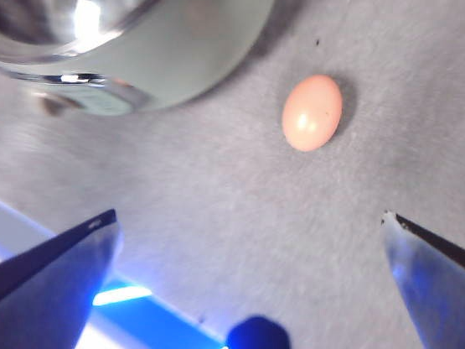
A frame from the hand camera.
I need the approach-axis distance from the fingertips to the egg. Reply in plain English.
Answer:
5.9 inches forward.
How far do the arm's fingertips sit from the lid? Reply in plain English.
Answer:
The lid is 12.7 inches away.
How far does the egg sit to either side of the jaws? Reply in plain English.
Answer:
Just about 1.8 inches right.
